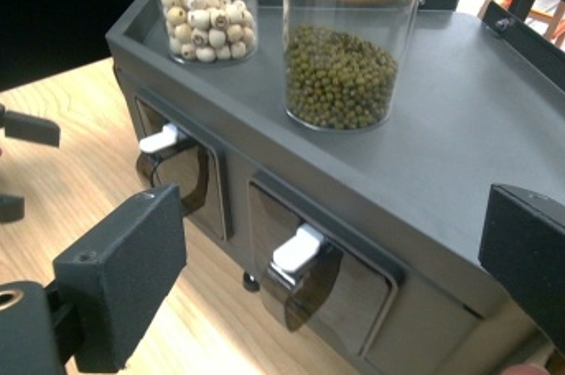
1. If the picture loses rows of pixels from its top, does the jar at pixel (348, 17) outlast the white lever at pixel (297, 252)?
no
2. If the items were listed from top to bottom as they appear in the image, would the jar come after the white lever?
no
